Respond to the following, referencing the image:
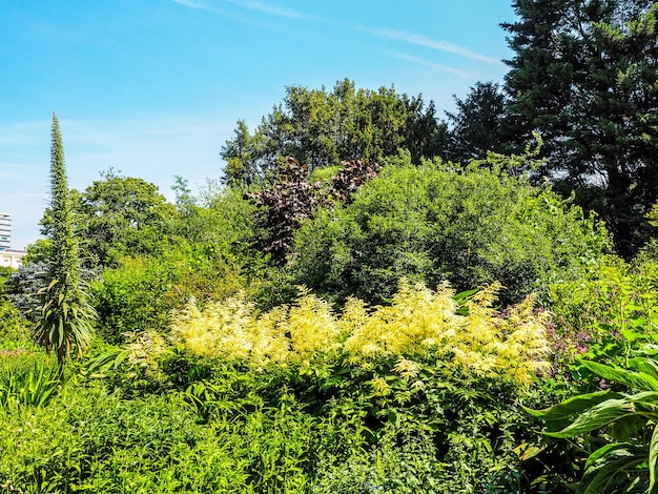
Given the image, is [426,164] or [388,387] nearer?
[388,387]

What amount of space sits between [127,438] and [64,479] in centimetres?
40

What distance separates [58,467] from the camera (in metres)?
2.90

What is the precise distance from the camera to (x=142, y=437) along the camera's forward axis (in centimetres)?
296

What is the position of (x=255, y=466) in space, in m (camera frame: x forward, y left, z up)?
(3.00, 0.42, -1.25)

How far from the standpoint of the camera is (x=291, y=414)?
348cm

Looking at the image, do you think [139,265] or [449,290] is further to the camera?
[139,265]

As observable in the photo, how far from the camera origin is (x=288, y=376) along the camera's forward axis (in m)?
3.91

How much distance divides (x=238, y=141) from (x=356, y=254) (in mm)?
26476

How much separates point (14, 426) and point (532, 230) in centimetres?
599

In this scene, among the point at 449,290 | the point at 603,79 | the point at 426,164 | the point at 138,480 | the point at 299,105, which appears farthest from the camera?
the point at 299,105

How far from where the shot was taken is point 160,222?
61.7 ft

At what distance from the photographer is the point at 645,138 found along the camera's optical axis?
16.3 m

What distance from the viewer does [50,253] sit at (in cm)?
612

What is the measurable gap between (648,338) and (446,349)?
4.18 feet

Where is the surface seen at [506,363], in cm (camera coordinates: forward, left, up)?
(340, -115, -75)

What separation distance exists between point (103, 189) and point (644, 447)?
27.2m

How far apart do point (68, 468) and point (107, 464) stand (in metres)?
0.26

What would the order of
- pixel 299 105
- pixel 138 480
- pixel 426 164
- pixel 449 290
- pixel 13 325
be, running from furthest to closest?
pixel 299 105, pixel 13 325, pixel 426 164, pixel 449 290, pixel 138 480

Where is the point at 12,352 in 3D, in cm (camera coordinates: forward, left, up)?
(888, 537, -179)

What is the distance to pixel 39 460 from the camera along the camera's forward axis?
2.86 m

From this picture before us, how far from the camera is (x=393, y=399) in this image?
3287 mm

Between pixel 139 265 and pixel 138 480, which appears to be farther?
pixel 139 265
